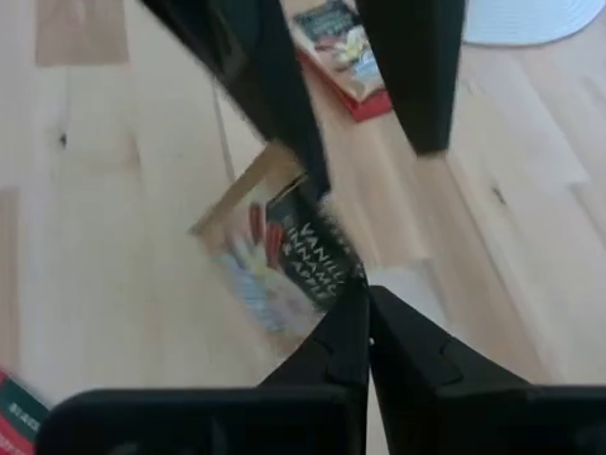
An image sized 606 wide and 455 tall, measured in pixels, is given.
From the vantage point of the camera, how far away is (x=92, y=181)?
19.7 cm

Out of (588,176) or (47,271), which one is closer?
(47,271)

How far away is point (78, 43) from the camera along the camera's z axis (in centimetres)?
23.4

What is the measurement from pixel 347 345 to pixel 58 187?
0.17 metres

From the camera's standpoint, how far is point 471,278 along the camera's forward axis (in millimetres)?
203

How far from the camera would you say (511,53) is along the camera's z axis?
293 millimetres

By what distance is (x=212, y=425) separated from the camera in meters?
0.04

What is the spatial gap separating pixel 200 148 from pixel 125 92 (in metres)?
0.05

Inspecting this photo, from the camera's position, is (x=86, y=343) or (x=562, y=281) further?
(x=562, y=281)

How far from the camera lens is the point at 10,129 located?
0.668 feet

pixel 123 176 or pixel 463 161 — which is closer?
pixel 123 176

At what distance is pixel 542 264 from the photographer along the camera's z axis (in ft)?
0.70

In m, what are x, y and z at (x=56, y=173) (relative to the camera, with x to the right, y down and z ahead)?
(-0.114, -0.025, 0.196)

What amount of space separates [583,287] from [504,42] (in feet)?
0.62

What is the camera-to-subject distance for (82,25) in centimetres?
24.0

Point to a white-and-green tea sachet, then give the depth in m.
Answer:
(288,258), 0.116 m

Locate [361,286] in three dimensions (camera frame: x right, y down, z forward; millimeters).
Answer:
(16, 15, 107)

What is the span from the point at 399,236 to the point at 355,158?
5.1cm
